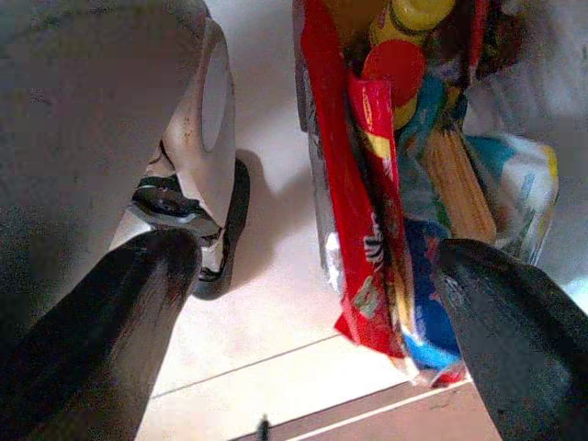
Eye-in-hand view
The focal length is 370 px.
**Need the closer of the surface at (208, 294) and the surface at (216, 378) to the camera.**
the surface at (208, 294)

**Hey, which is nearer the camera, the surface at (178, 248) or the surface at (177, 388)?**
the surface at (178, 248)

**How far into the scene is the surface at (213, 215), counting from the camera, in millimetres?**
approximately 261 millimetres

**How far back from the lens is the surface at (71, 175), in millimetres?**
approximately 87 millimetres

**From the camera, how far is the surface at (173, 298), in millimetres?**
approximately 85 millimetres

